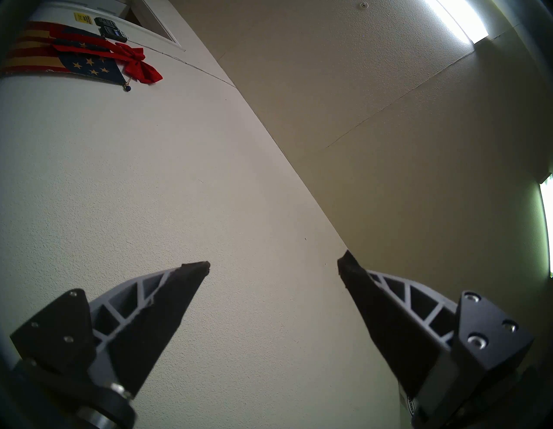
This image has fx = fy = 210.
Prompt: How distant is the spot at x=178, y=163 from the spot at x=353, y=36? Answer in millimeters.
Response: 1737 millimeters.

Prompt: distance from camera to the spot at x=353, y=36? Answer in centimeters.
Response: 145.2 centimeters.

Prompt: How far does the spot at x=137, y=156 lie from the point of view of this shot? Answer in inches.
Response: 22.4 inches.

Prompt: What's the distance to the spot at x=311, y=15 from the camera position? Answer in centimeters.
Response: 148.4 centimeters.

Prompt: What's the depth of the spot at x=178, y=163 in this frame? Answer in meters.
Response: 0.700 meters.

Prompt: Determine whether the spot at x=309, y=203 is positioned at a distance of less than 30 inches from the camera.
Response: No.

